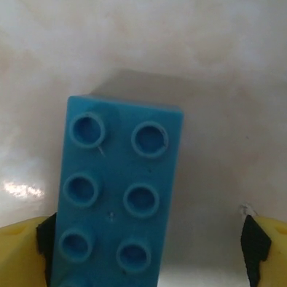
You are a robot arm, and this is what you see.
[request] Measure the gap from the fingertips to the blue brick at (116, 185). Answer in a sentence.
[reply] The blue brick at (116, 185) is located 2.6 centimeters from the end effector's fingertips.
